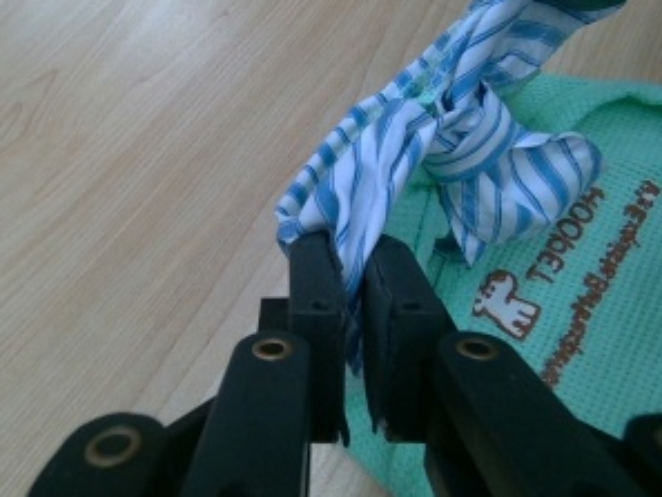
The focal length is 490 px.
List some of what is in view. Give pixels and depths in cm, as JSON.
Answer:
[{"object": "green cloth", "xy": [647, 268], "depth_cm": 18.0}]

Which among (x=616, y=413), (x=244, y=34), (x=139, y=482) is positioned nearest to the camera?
(x=139, y=482)

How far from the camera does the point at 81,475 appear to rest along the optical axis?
0.165 feet

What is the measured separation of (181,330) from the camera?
18.8 cm

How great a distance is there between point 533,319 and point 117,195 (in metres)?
0.180

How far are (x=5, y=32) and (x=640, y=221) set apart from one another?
327 millimetres

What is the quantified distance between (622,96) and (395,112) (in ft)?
0.477

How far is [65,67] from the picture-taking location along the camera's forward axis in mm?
245

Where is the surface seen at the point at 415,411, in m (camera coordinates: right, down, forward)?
(0.013, 0.026, 0.078)

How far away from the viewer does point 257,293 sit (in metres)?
0.191

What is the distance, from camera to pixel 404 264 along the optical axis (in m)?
0.090

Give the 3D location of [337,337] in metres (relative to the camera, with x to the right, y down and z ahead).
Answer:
(0.001, 0.014, 0.077)

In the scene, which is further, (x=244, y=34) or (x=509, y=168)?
(x=244, y=34)

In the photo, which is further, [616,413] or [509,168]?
[616,413]

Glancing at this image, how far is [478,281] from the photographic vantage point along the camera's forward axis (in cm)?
18.2

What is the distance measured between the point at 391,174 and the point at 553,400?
0.047 m

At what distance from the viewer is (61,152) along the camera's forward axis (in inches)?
8.85

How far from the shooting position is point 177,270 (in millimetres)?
198
